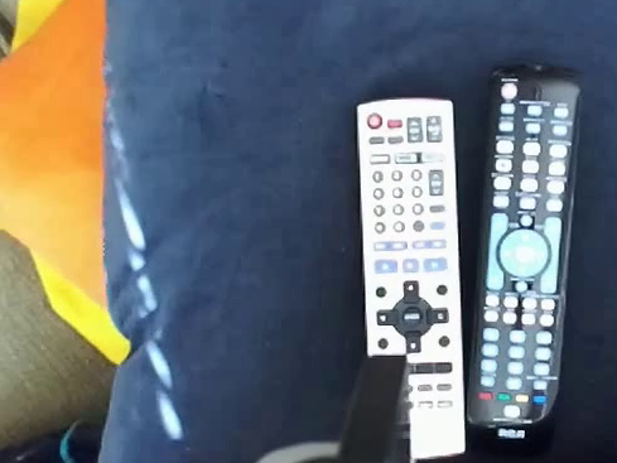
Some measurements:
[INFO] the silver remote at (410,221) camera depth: 48.2 cm.
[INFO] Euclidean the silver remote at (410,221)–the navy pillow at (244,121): 10.7 cm.
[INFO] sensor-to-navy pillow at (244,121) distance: 51.6 cm.
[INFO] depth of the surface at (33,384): 80.1 cm.
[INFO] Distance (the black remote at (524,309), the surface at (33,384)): 47.5 cm.
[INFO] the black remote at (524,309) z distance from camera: 46.7 cm.
